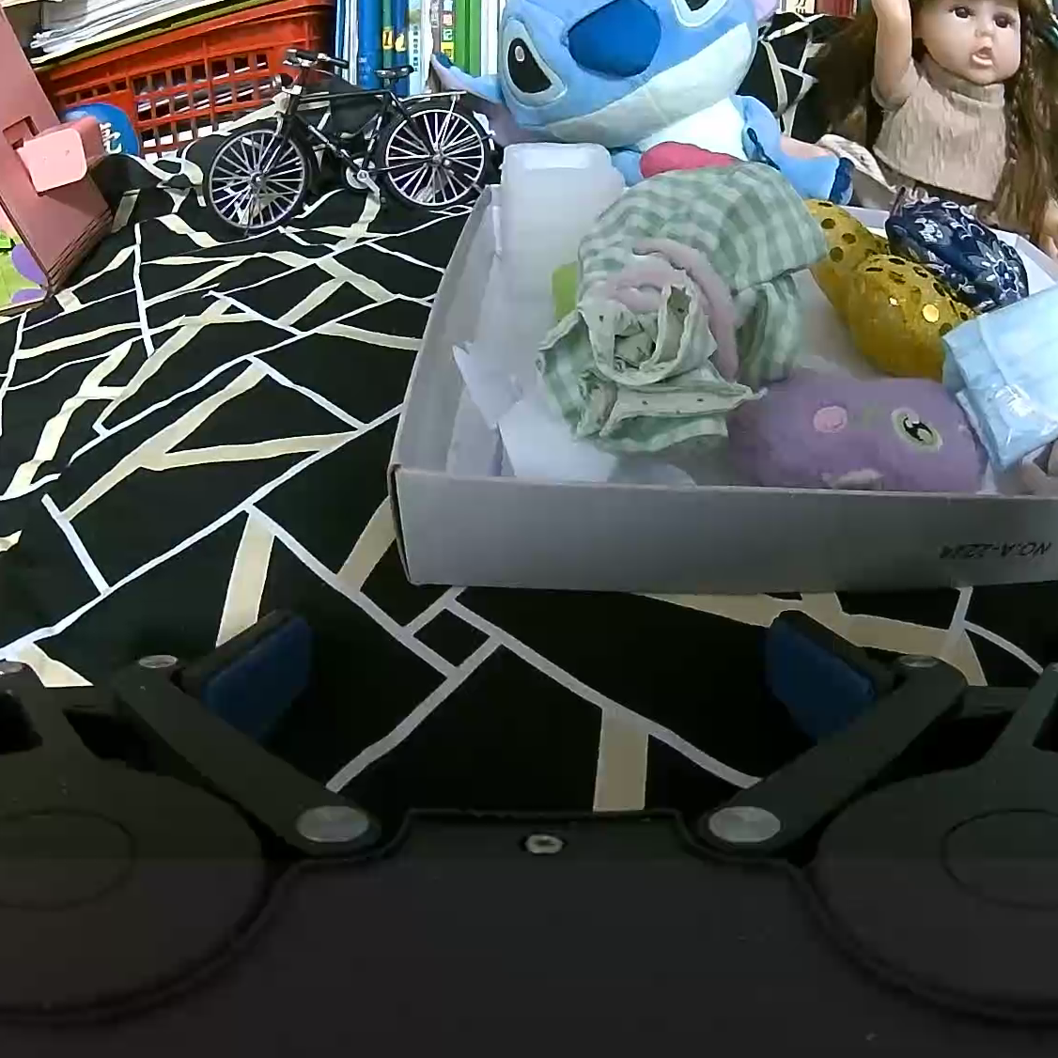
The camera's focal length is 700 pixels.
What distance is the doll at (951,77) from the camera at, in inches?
About 13.2 in.
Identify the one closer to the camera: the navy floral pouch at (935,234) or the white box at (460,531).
Going with the white box.
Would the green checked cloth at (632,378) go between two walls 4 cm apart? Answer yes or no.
no
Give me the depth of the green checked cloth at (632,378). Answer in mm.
Around 153 mm.
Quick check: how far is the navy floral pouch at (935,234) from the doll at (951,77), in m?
I'd say 0.231 m.
